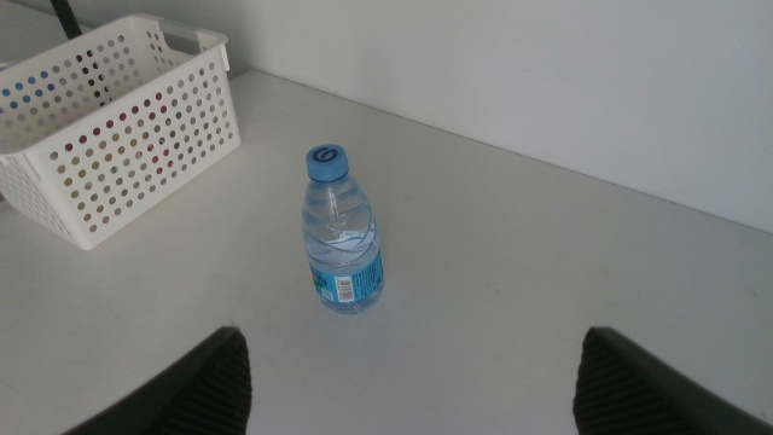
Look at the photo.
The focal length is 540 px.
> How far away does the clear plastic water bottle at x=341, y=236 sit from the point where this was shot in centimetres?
The clear plastic water bottle at x=341, y=236 is at a depth of 43.3 centimeters.
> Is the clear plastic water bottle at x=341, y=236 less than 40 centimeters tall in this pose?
yep
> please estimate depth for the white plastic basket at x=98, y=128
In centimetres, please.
Seen from the camera, the white plastic basket at x=98, y=128 lies at a depth of 53.6 centimeters.
